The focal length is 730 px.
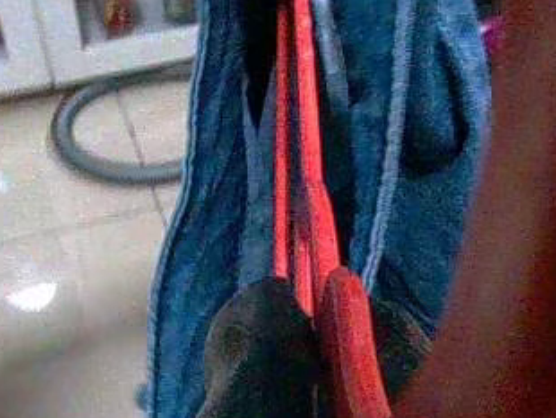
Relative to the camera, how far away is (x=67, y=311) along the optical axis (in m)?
0.967

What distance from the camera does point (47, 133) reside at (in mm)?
1211

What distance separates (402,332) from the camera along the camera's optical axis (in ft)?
0.242

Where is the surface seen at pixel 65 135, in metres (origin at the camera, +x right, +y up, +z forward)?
(-0.354, 0.120, 1.200)

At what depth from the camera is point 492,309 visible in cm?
5.4

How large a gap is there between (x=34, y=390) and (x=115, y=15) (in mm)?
686

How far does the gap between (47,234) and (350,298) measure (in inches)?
41.06

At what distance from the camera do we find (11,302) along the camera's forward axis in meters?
0.976

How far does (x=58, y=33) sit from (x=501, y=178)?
1.249 meters

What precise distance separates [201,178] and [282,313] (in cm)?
11.4

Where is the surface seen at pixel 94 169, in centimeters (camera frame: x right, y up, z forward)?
(-29.4, 6.1, 114.9)

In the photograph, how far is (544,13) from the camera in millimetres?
51

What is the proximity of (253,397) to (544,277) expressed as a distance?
0.028 metres

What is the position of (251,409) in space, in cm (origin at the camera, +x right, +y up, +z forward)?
(-0.3, -1.8, 6.4)

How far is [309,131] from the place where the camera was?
133 millimetres

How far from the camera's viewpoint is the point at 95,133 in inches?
48.04

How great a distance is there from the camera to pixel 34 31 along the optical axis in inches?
46.81
